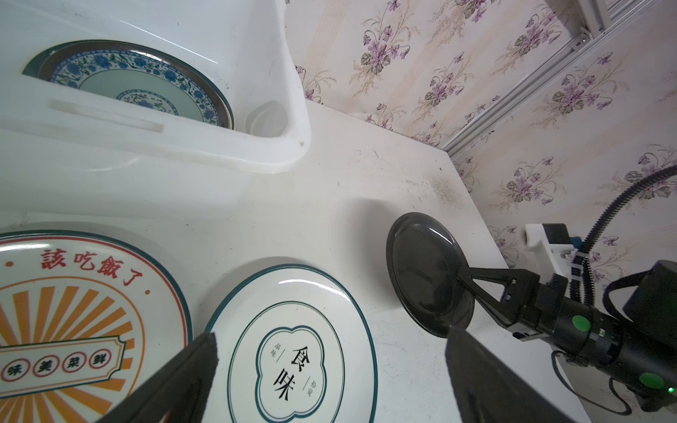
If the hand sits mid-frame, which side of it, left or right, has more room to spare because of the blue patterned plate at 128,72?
Right.
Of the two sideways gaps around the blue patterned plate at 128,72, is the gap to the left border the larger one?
No.
